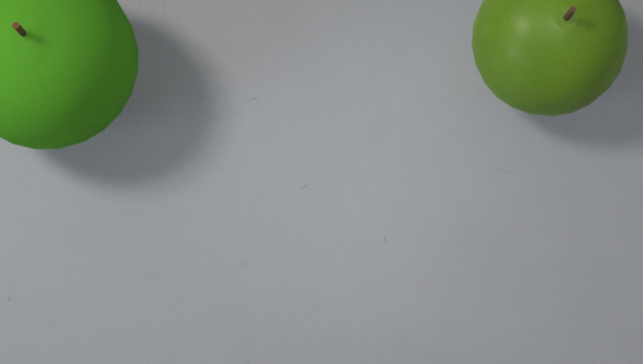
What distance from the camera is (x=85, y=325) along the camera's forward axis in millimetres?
434

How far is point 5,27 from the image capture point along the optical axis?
0.384 m

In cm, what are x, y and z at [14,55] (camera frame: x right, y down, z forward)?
(-11.3, -4.7, 38.3)

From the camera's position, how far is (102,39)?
39.4cm

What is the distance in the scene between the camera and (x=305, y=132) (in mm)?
448

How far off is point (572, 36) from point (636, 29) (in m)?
0.075

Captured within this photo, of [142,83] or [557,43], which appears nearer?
[557,43]

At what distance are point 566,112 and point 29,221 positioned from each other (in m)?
0.229

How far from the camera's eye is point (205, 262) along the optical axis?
43.9cm

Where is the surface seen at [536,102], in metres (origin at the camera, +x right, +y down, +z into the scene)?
(0.085, -0.031, 0.413)

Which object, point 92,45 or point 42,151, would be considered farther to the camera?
point 42,151

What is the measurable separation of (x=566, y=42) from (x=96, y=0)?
0.592ft

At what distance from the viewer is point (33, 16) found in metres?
0.385

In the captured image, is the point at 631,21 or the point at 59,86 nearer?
the point at 59,86

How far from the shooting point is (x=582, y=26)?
1.306 ft

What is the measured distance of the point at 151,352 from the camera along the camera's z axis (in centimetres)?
43.3

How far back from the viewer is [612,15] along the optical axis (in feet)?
1.325

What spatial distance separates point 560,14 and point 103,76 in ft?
0.578

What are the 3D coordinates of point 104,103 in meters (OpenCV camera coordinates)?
(-0.084, -0.030, 0.401)

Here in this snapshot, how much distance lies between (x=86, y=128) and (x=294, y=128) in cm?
9.1
